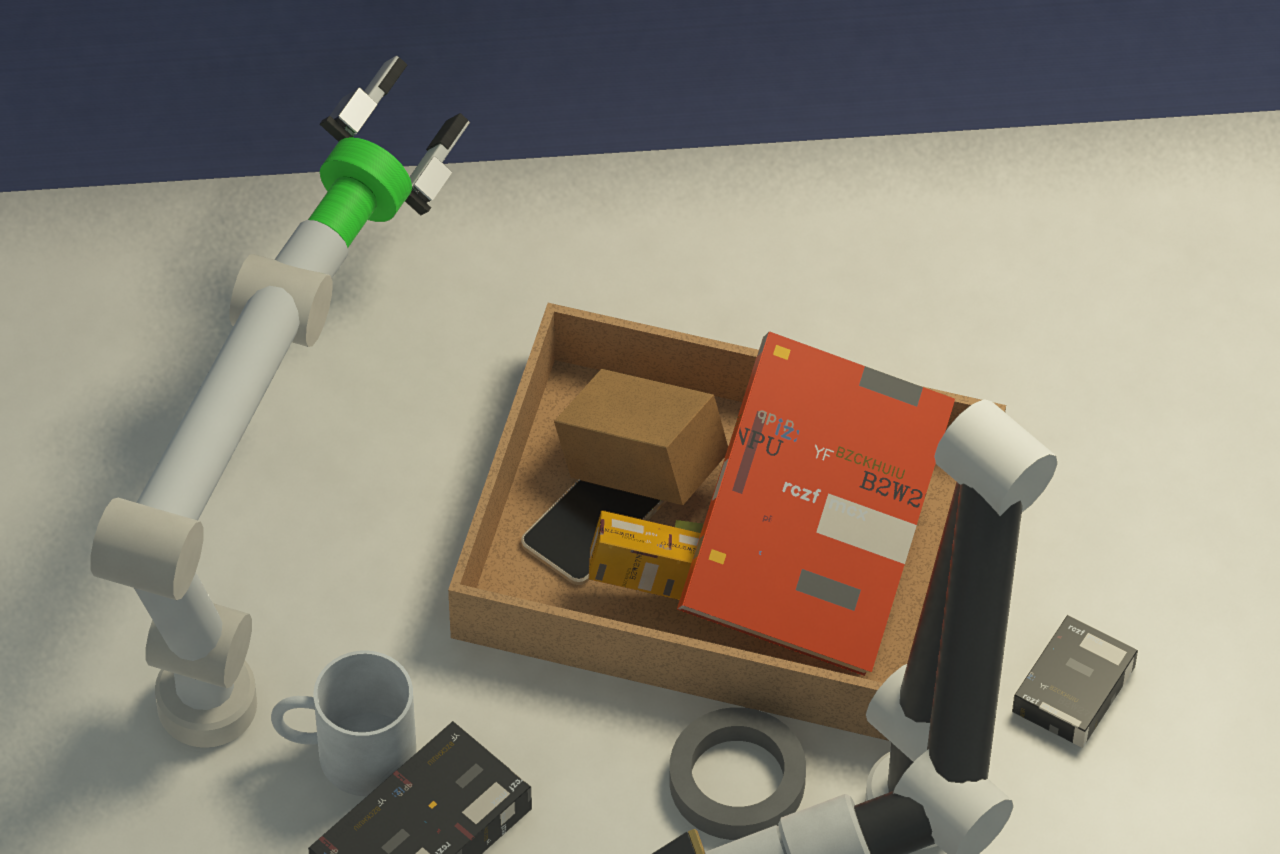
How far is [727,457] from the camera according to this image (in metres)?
4.171

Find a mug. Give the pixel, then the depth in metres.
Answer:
(357, 720), 4.170 metres

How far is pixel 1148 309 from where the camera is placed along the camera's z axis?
14.471ft

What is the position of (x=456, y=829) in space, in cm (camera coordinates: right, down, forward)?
(-14.7, 32.3, 407.4)

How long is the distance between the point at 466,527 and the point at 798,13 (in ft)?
1.736

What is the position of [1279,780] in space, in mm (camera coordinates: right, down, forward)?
(522, 289, 4146)

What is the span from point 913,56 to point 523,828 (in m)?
0.791

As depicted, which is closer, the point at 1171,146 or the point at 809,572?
the point at 809,572

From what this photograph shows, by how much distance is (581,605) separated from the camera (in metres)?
4.234

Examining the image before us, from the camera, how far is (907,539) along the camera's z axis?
13.711 ft

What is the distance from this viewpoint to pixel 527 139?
4.477 metres

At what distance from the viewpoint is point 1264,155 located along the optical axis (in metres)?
4.506

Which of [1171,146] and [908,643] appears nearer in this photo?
[908,643]

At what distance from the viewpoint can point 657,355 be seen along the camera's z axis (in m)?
4.327

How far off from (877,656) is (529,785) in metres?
0.322

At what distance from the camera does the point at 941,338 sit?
14.411 feet

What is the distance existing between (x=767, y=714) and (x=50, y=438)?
672mm
